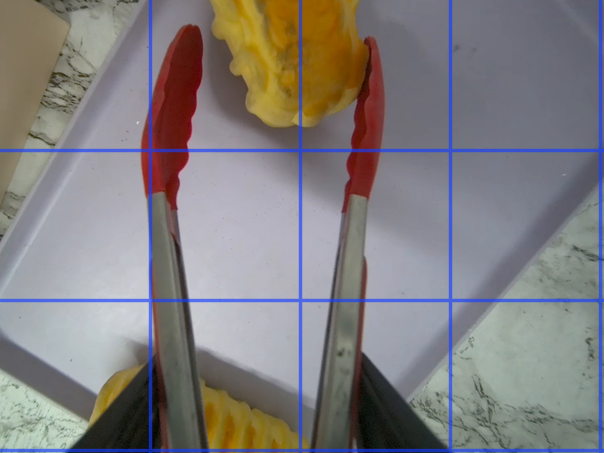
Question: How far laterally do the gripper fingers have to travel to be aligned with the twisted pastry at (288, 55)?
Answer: Right 14 mm

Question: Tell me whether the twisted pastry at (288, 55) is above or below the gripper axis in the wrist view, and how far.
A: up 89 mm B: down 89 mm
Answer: A: up 89 mm

